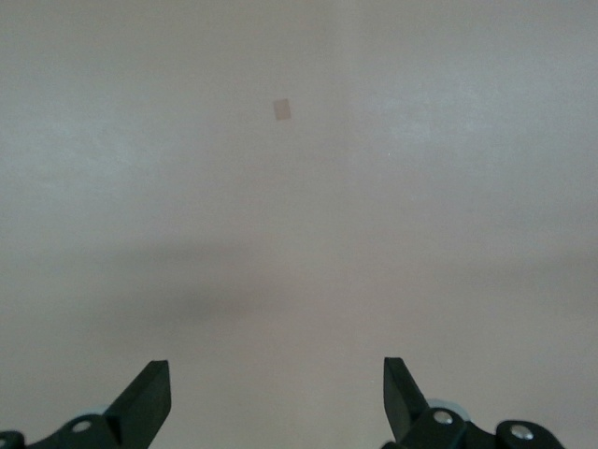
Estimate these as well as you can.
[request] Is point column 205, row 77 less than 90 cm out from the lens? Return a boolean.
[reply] true
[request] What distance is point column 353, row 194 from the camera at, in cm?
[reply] About 56.7 cm.
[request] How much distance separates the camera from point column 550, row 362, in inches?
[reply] 23.9 in or so.
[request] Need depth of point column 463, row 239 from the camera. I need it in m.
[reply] Looks like 0.576 m.
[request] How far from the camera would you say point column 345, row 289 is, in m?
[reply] 0.593 m.
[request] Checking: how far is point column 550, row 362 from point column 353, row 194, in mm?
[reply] Somewhere around 443 mm.
